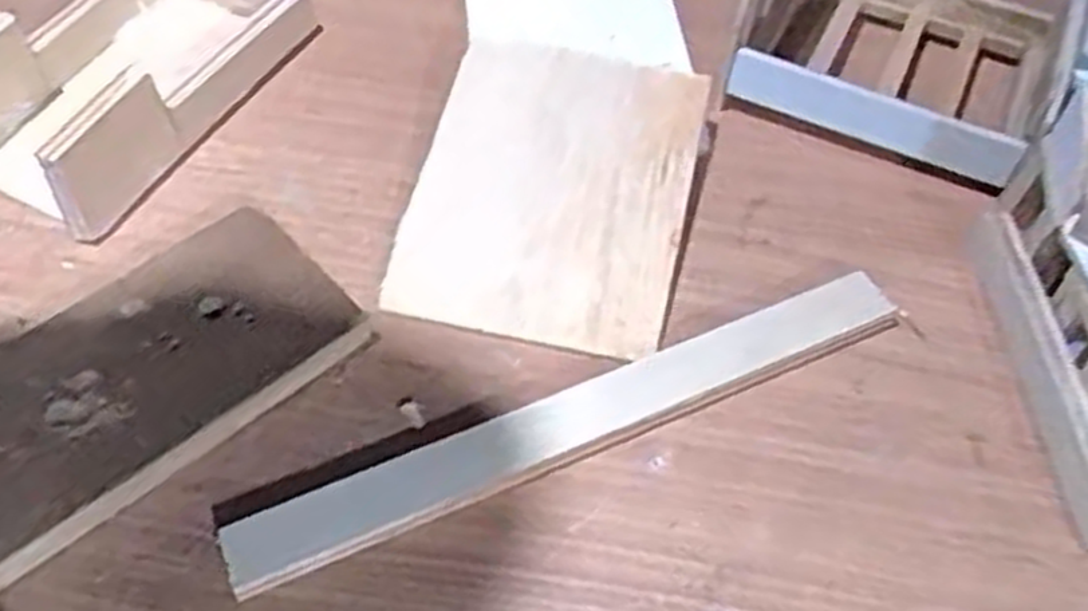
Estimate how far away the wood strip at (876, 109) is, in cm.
55.7
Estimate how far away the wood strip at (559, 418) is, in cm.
46.7
